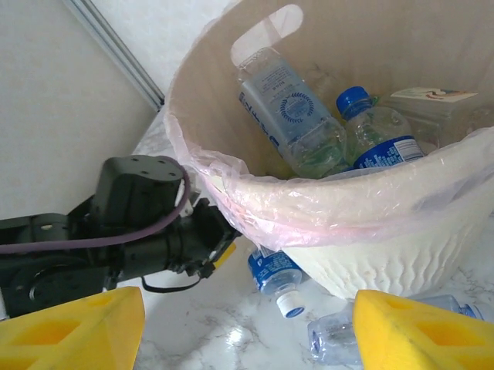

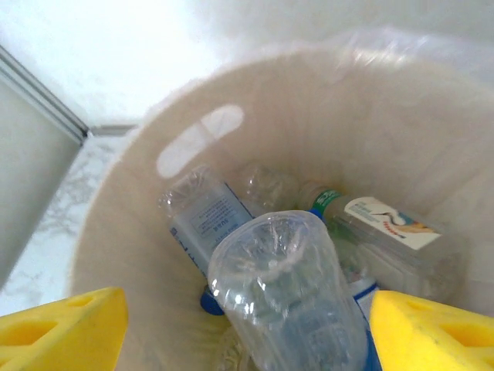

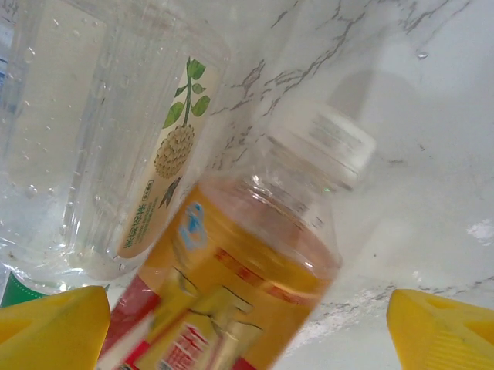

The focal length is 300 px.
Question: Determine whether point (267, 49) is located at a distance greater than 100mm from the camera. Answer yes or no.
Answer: yes

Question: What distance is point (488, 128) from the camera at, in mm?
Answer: The depth is 113mm.

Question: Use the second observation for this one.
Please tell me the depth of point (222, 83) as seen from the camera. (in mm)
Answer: About 234mm.

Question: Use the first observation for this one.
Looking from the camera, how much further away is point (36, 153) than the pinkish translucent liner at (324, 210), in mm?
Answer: 507mm farther.

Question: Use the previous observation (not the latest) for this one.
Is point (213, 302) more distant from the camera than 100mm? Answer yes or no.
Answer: yes

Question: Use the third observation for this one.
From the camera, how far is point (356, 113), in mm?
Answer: Roughly 124mm.

